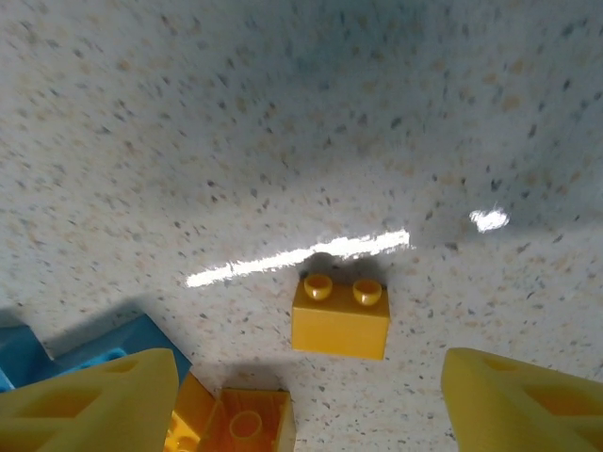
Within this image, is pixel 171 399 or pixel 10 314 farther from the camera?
pixel 10 314

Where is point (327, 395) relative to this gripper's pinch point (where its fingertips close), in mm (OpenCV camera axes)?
(9, 36, 64)

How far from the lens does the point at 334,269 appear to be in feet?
0.421

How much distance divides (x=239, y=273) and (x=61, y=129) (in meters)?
0.076

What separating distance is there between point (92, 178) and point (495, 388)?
0.131 m

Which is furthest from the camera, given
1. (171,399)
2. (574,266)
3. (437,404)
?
(437,404)

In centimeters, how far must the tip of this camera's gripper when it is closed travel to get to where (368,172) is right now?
5.8

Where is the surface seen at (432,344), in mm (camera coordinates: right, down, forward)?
(48, 43, 137)

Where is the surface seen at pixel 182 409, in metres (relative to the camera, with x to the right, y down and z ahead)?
(-0.050, 0.074, 0.151)

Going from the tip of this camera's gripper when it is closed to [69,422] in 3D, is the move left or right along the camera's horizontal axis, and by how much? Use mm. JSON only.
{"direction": "left", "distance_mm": 39}

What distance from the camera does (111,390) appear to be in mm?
69

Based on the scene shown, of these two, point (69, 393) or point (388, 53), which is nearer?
point (69, 393)

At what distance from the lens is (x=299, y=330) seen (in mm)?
124

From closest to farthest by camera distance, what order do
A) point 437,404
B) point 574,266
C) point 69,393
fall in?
1. point 69,393
2. point 574,266
3. point 437,404

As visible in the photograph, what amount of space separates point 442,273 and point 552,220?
0.117 ft

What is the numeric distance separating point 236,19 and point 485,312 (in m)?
0.121

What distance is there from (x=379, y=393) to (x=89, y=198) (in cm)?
13.5

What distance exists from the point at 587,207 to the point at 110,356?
0.548 feet

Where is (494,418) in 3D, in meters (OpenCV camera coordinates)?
(0.036, 0.036, 0.069)

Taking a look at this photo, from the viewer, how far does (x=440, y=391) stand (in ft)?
0.482

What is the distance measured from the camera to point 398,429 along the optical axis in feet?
0.526

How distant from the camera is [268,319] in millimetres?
143

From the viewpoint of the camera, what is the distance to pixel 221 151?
0.376 ft

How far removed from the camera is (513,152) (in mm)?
103

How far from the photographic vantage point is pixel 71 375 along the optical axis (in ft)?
0.246

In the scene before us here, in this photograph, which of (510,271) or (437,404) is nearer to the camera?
(510,271)

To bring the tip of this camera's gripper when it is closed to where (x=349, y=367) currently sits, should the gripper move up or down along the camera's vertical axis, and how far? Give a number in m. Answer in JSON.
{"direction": "down", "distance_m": 0.021}
